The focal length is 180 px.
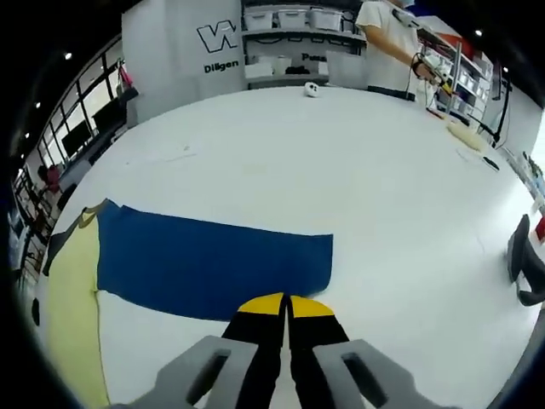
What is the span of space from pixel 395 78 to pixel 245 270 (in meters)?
1.127

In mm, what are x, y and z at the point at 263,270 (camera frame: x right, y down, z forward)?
(-17, 48, 145)

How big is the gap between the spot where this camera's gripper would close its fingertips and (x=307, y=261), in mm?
27

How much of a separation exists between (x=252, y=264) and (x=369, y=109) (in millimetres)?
580

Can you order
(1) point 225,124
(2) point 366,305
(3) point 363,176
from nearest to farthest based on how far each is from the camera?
(2) point 366,305, (3) point 363,176, (1) point 225,124

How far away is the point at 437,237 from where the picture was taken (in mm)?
158

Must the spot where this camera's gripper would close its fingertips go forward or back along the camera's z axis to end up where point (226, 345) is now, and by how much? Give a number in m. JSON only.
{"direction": "back", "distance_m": 0.074}

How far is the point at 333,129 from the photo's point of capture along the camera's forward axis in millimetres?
342

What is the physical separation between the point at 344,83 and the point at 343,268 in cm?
178.1

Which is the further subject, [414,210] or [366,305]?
[414,210]

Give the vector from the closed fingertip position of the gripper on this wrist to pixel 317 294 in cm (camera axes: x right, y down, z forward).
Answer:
(1.7, 1.3, 1.1)

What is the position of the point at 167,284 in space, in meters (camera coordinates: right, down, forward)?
(-0.112, 0.068, 0.137)

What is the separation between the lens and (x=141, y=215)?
8.09 inches

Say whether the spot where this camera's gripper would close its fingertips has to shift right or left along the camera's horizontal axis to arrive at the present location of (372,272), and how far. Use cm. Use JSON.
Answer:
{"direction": "right", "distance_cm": 7.1}

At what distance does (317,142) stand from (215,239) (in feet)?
0.788

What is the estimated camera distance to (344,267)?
0.152 meters

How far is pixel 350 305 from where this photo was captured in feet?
0.422

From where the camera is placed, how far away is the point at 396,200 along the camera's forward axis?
0.658 feet

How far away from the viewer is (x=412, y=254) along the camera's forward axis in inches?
5.92

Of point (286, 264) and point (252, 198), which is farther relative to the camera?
point (252, 198)

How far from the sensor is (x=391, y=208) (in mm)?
193

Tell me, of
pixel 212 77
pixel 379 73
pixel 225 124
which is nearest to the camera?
pixel 225 124

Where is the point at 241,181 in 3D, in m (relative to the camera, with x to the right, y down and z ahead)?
(-0.058, -0.045, 0.241)

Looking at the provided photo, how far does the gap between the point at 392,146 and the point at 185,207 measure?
0.382m

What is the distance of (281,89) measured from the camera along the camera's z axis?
681 millimetres

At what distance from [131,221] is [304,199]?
255 millimetres
